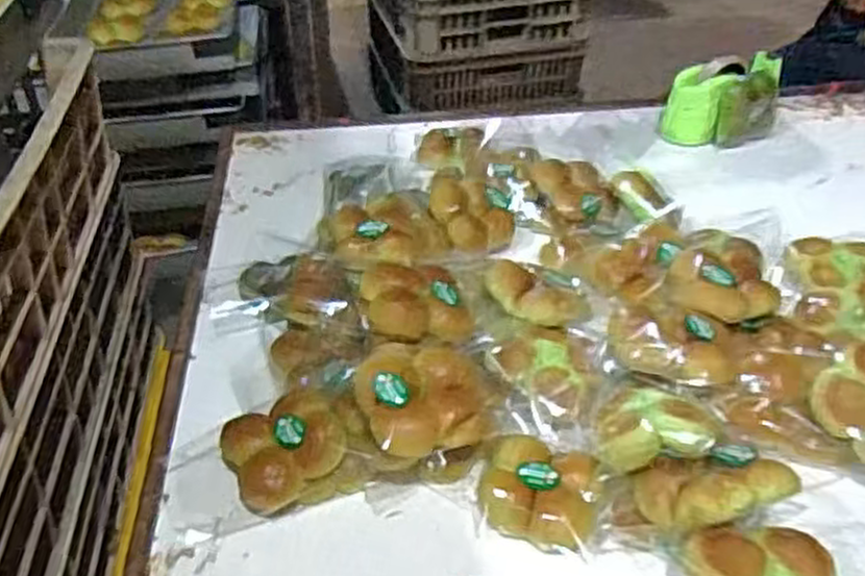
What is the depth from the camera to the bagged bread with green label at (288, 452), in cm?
80.5
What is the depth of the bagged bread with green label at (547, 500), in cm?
75.6
